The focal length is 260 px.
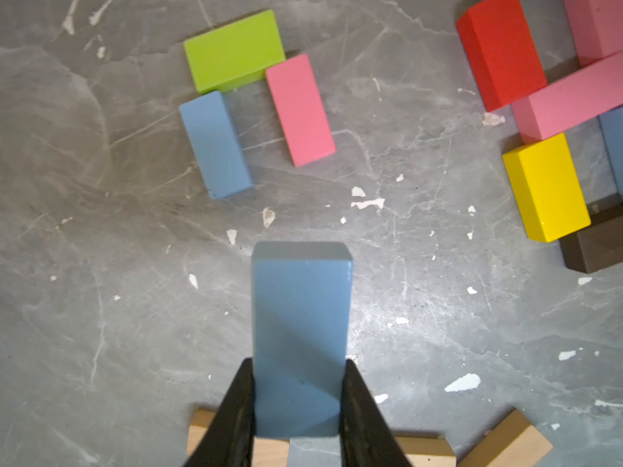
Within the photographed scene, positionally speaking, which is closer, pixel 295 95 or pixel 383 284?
pixel 295 95

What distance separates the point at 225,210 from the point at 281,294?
5.19 inches

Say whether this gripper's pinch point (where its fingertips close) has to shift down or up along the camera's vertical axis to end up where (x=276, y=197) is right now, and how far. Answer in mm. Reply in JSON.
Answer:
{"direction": "up", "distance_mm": 73}

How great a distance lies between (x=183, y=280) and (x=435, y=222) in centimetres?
18.9

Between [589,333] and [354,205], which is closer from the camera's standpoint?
[354,205]

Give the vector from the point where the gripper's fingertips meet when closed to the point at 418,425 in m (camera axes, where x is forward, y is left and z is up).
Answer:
(0.118, -0.090, -0.092)

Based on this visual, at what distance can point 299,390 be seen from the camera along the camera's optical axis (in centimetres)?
7.7

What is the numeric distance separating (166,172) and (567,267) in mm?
296

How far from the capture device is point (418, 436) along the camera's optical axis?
0.707ft

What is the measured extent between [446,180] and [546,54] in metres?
0.10

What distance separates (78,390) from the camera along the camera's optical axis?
196 millimetres

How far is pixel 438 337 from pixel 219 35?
0.816ft

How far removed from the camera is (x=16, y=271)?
182mm

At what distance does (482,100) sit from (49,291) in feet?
1.12

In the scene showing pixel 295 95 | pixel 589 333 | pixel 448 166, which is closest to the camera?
pixel 295 95

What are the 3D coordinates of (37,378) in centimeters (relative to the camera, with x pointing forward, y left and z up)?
(19.3, 21.7, -10.7)

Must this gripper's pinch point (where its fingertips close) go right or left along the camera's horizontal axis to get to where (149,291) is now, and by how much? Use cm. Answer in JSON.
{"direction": "left", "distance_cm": 11.6}

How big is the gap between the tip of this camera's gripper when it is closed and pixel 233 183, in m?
0.12

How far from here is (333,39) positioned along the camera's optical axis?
0.578ft

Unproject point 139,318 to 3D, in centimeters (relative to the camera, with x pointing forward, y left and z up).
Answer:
(19.2, 13.2, -6.1)

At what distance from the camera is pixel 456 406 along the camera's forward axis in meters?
0.21

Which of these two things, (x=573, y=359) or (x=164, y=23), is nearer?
(x=164, y=23)

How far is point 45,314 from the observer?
0.19 meters

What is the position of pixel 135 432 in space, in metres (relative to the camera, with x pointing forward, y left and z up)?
(0.203, 0.142, -0.150)

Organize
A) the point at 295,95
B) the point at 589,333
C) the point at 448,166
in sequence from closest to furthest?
the point at 295,95 → the point at 448,166 → the point at 589,333

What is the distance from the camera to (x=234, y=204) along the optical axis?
0.19 metres

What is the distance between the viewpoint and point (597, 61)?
0.17 meters
